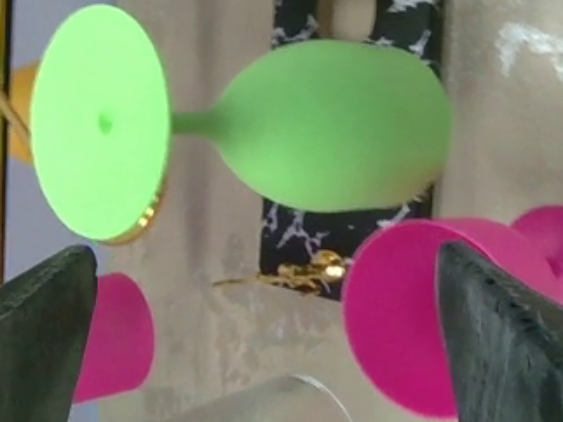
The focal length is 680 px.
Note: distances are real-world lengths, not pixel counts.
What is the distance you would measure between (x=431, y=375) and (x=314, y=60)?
0.502ft

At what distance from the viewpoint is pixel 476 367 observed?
0.12 metres

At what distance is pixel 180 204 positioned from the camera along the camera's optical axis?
63.2 centimetres

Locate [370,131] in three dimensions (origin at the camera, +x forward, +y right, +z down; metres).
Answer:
(0.279, 0.037, -0.033)

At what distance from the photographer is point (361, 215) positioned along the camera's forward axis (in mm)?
479

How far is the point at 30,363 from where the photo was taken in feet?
0.38

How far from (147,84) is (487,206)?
11.66 inches

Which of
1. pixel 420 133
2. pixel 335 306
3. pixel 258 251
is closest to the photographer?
pixel 420 133

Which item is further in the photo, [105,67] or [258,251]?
[258,251]

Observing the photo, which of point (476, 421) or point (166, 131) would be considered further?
point (166, 131)

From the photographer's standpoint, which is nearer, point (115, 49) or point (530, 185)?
point (115, 49)

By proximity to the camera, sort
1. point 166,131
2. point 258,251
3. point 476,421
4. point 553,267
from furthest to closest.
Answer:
point 258,251 → point 553,267 → point 166,131 → point 476,421

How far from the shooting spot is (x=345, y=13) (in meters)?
0.48

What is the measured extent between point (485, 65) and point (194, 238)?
0.31m

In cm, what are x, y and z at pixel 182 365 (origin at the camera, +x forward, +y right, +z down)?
(64.1, -9.1, 14.0)

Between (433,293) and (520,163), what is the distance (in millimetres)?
126

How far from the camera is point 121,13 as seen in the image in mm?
205

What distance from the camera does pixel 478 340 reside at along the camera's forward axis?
11.9cm

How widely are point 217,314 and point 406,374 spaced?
314 millimetres

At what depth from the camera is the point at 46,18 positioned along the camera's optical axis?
659mm

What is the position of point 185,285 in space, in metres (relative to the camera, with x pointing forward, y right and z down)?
(0.632, -0.087, 0.066)

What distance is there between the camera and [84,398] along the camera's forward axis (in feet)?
1.50

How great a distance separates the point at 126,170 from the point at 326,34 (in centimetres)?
31.4
